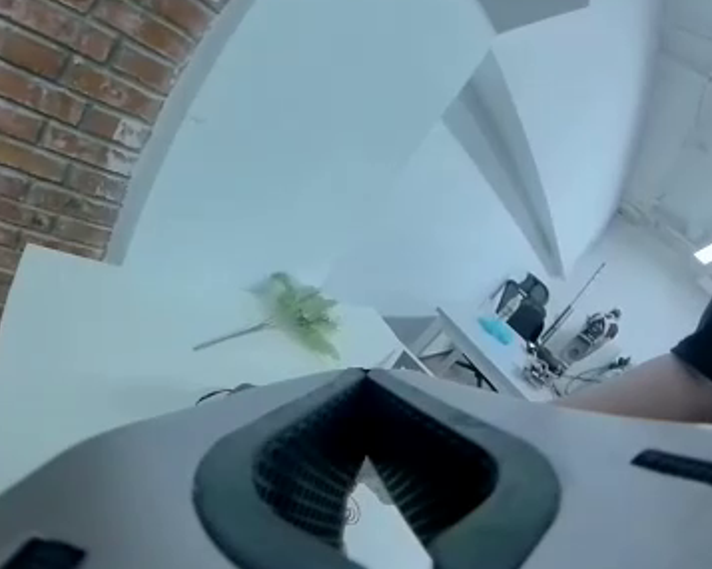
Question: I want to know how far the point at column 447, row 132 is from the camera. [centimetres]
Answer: 86.4 cm

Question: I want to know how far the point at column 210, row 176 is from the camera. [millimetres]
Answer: 392 mm

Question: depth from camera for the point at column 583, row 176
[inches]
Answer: 60.8 in

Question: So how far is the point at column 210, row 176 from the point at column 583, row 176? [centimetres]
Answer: 207.9 cm

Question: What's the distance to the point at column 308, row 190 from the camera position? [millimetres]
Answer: 502 mm

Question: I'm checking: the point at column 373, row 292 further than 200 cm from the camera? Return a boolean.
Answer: false

